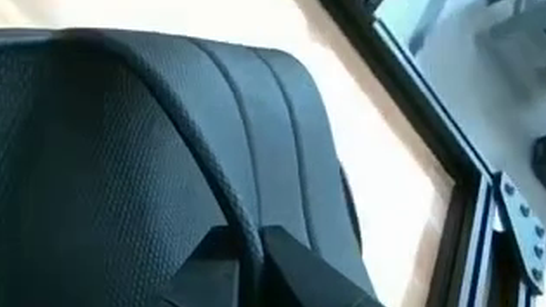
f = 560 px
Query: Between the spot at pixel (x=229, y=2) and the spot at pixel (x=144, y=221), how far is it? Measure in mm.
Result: 195 mm
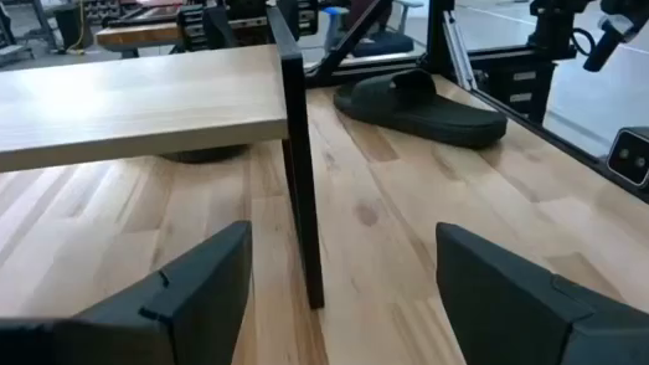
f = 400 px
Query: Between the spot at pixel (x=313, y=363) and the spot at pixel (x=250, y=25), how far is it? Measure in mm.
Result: 426 mm
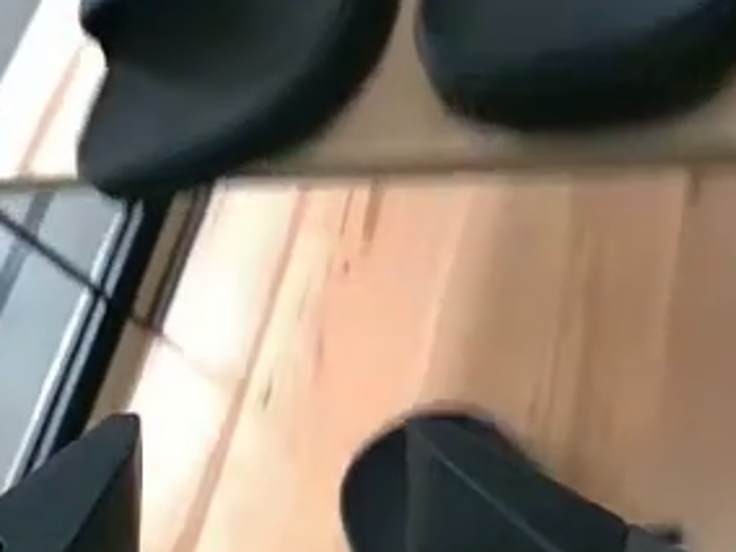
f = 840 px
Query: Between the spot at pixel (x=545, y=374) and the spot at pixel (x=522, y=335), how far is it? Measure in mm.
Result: 21 mm
